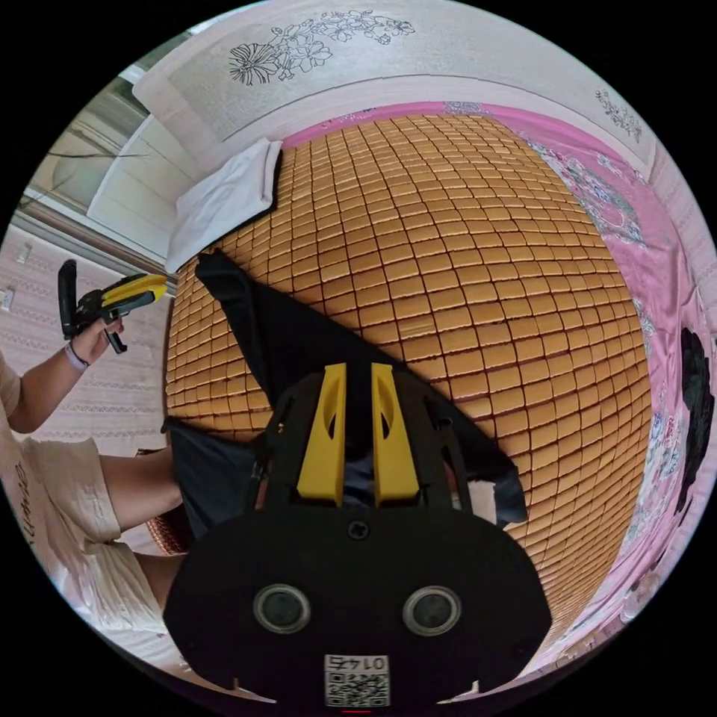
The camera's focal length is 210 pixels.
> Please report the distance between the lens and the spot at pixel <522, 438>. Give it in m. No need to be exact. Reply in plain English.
I'd estimate 0.18 m.
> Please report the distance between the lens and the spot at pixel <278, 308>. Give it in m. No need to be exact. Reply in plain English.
I'd estimate 0.27 m.
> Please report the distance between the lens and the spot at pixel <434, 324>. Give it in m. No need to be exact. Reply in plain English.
I'd estimate 0.23 m.
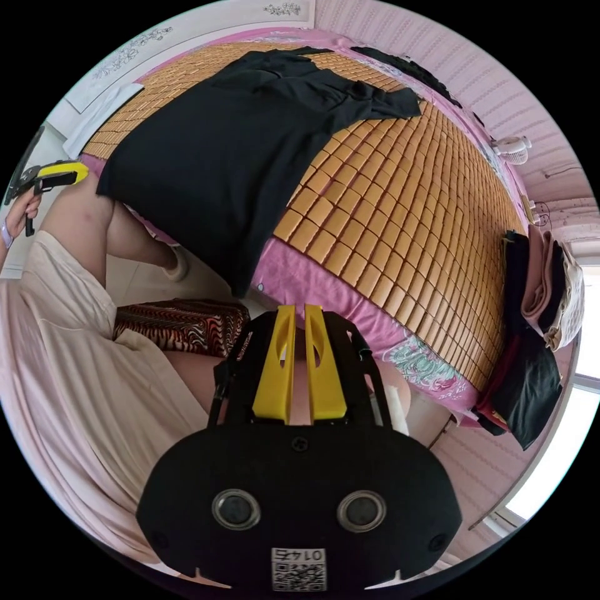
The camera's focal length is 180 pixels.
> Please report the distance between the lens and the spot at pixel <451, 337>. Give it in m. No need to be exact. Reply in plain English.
I'd estimate 0.23 m.
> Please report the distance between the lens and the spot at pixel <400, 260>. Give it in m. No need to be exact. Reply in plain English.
I'd estimate 0.21 m.
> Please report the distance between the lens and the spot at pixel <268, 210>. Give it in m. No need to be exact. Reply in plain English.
I'd estimate 0.18 m.
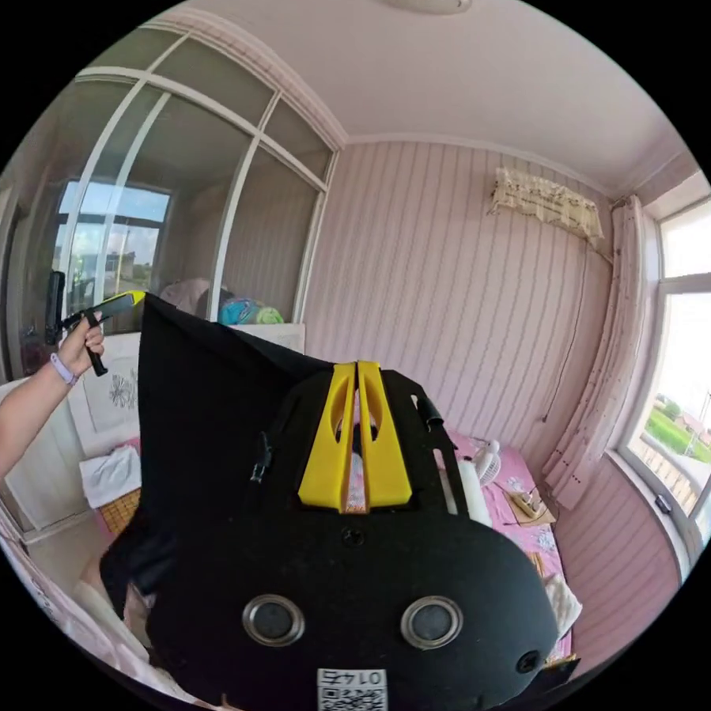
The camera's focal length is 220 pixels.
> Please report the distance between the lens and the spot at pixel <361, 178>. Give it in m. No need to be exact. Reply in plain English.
I'd estimate 1.62 m.
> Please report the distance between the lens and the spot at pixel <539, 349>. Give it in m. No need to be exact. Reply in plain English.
I'd estimate 1.36 m.
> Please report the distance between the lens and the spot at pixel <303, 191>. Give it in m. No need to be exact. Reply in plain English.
I'd estimate 1.58 m.
